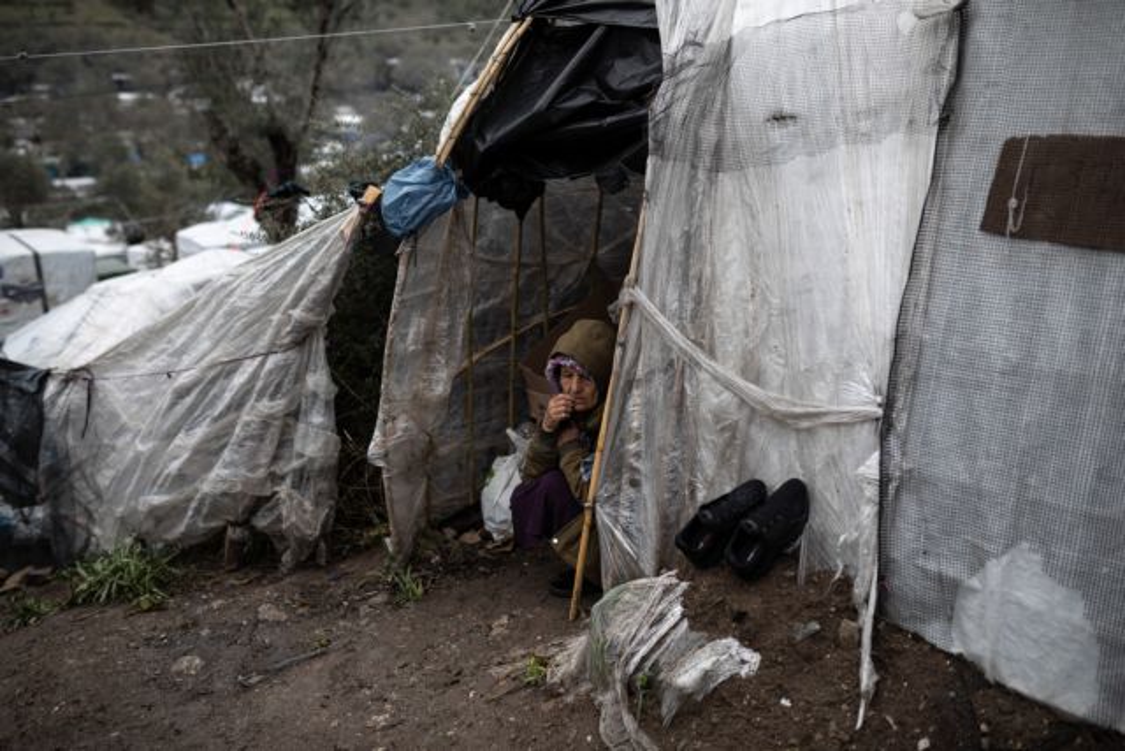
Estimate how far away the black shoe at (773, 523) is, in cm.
292.2
